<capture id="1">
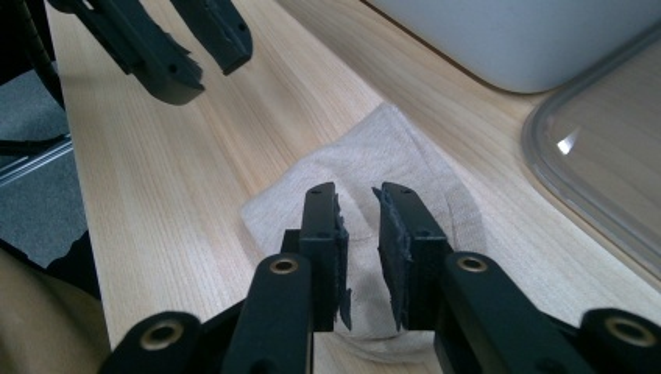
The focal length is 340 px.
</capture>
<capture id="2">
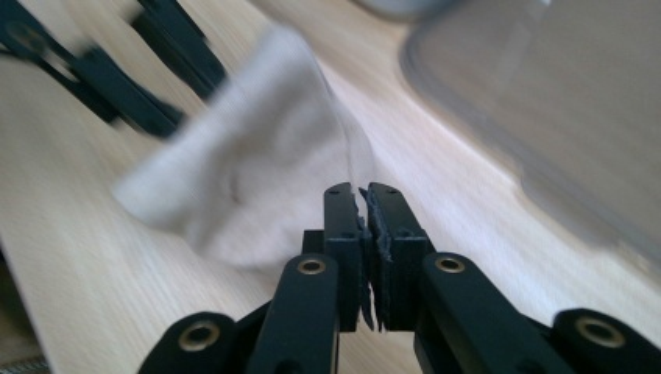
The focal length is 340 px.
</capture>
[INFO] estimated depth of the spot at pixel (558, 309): 5.2 inches.
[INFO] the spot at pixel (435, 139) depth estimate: 6.5 inches.
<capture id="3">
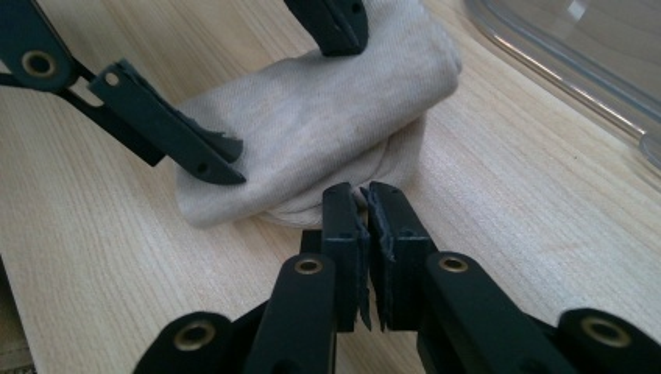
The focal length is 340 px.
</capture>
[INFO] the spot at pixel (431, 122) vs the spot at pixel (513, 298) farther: The spot at pixel (431, 122).
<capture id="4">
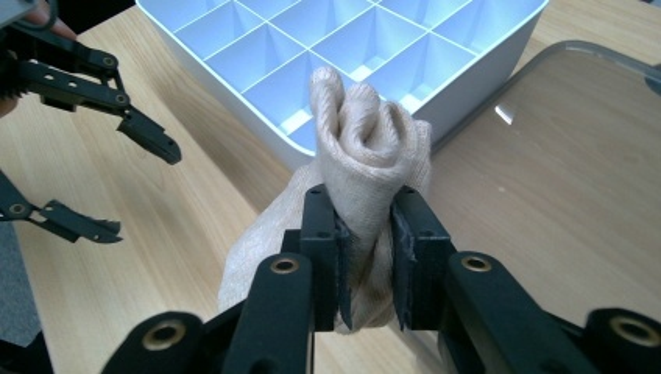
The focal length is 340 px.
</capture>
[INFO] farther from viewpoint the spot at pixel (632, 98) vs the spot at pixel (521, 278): The spot at pixel (632, 98).
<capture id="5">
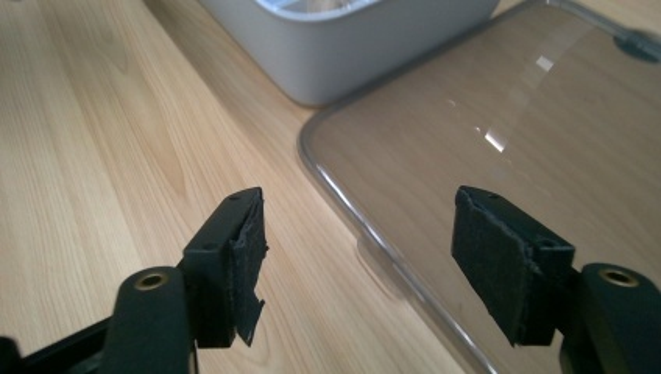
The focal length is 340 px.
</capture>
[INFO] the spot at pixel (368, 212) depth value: 8.6 inches.
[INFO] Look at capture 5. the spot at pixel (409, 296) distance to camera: 7.5 inches.
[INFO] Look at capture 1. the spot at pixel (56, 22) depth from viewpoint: 12.1 inches.
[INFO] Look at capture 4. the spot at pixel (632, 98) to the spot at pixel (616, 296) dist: 6.8 inches.
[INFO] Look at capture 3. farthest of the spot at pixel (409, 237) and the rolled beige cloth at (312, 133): The rolled beige cloth at (312, 133).
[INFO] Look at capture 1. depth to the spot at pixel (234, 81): 8.8 inches.
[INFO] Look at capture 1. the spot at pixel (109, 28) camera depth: 4.4 inches.
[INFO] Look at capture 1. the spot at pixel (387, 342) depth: 4.6 inches.
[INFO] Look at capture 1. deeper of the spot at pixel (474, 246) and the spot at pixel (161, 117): The spot at pixel (161, 117).
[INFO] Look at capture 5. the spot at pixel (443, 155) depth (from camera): 9.4 inches.
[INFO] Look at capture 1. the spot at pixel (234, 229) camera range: 6.6 inches.
